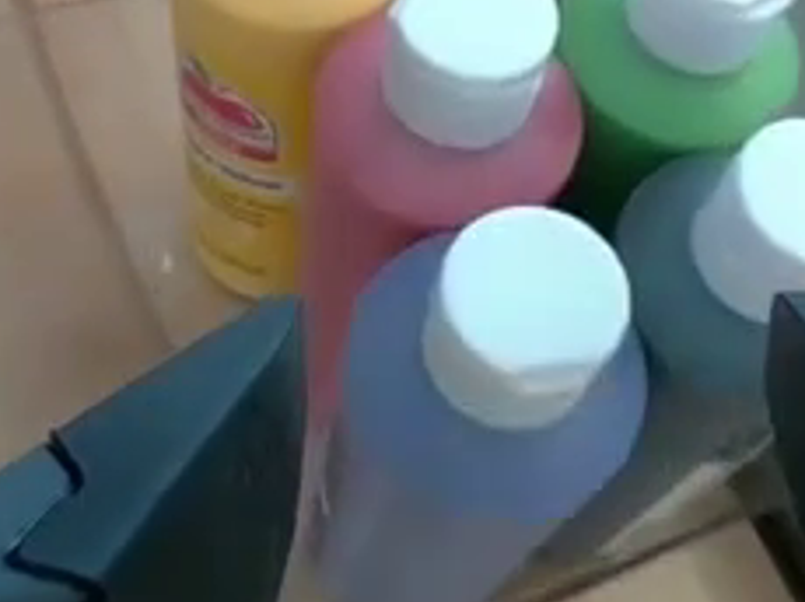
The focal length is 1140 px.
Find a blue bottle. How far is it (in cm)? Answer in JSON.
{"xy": [516, 379], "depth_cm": 15.5}
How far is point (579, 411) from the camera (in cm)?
17.5
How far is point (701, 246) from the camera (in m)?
0.19
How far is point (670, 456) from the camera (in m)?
0.21
